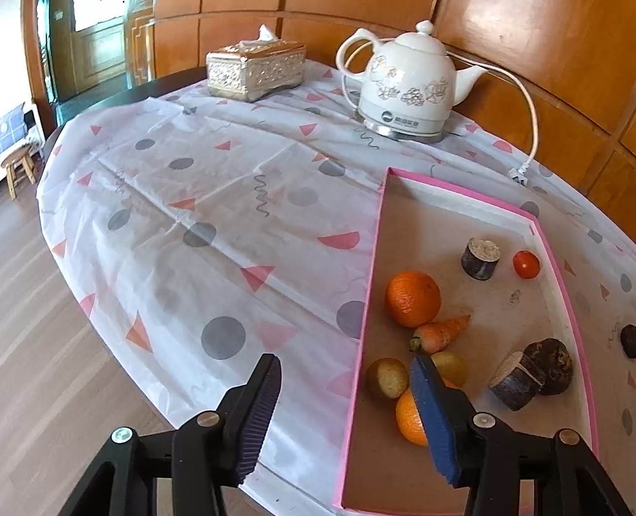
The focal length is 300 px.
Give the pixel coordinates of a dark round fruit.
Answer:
(631, 341)

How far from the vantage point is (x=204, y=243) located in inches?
9.64

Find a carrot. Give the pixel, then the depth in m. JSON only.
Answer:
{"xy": [438, 334], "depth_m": 0.181}

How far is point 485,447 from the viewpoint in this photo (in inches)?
2.24

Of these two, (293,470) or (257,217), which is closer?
(293,470)

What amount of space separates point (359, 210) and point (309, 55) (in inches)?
21.56

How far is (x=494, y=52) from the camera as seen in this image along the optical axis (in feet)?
1.225

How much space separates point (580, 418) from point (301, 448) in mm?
210

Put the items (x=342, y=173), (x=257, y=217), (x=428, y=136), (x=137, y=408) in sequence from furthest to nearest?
(x=428, y=136) → (x=342, y=173) → (x=257, y=217) → (x=137, y=408)

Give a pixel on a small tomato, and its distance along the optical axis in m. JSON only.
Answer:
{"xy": [525, 264], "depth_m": 0.243}

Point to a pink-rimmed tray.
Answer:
(371, 292)

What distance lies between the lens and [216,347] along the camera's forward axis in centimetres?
18.6

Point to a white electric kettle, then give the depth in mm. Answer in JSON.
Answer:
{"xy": [408, 84], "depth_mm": 368}

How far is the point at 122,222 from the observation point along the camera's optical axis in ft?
0.842

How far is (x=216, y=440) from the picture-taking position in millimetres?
67

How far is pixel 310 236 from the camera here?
0.264 metres

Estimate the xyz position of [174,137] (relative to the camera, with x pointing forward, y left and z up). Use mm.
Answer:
(385, 212, 179)

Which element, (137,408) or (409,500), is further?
(137,408)

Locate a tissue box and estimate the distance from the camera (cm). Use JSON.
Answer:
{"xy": [255, 67], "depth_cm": 44.7}

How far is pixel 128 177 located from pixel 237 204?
0.539 ft

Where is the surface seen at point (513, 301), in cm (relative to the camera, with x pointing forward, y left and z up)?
(23.2, -17.7, -3.7)

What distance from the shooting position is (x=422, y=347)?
182 mm

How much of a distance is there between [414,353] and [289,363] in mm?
84
